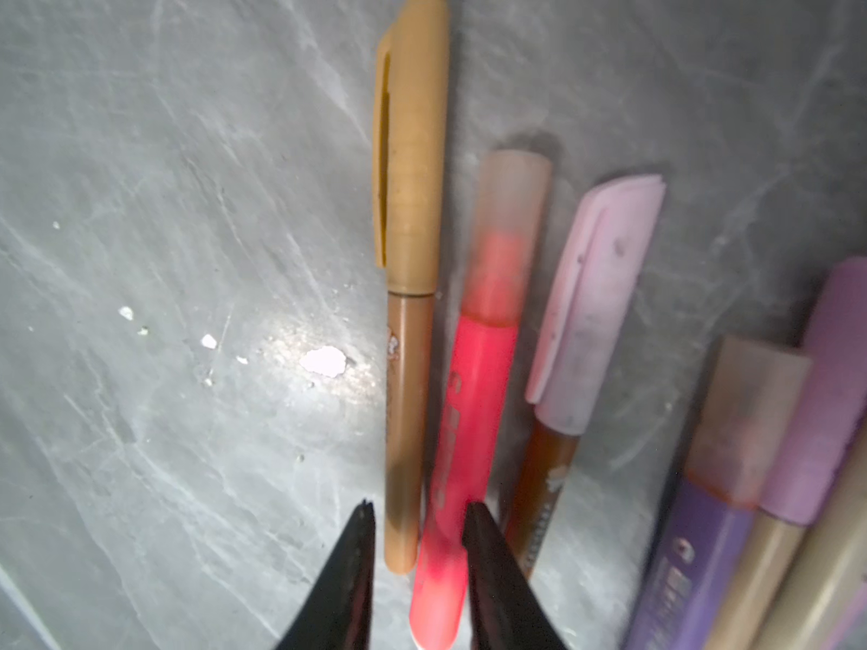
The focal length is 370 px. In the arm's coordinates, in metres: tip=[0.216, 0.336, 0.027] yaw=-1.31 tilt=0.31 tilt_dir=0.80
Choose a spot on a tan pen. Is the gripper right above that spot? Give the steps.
Tan pen: pixel (409, 125)
Where the gripper would land: (415, 508)
Gap right in the picture ≈ -0.001 m
Gap up in the picture ≈ 0.089 m
Picture right, in the arm's axes = (cos(yaw), sin(yaw)) = (cos(-1.31), sin(-1.31)) = (0.258, -0.966)
Picture up, in the arm's axes = (-sin(yaw), cos(yaw)) = (0.966, 0.258)
Move = gap right × picture right + gap up × picture up = -0.001 × (0.258, -0.966) + 0.089 × (0.966, 0.258) = (0.086, 0.024) m
Goal = tip + move = (0.216, 0.336) + (0.086, 0.024) = (0.302, 0.360) m
Length of the move = √(0.086² + 0.024²) = 0.089 m
Lined up (within 0.02 m)? 0.089 ≥ 0.02, so no
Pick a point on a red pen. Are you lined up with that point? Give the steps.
Red pen: pixel (463, 431)
Where the gripper would land: (415, 508)
Gap right in the picture ≈ 0.013 m
Gap up in the picture ≈ 0.024 m
Picture right, in the arm's axes = (cos(yaw), sin(yaw)) = (cos(-1.31), sin(-1.31)) = (0.258, -0.966)
Picture up, in the arm's axes = (-sin(yaw), cos(yaw)) = (0.966, 0.258)
Move = gap right × picture right + gap up × picture up = 0.013 × (0.258, -0.966) + 0.024 × (0.966, 0.258) = (0.027, -0.006) m
Goal = tip + move = (0.216, 0.336) + (0.027, -0.006) = (0.243, 0.330) m
Length of the move = √(0.027² + (-0.006)²) = 0.028 m
Lined up (within 0.02 m)? 0.028 ≥ 0.02, so no
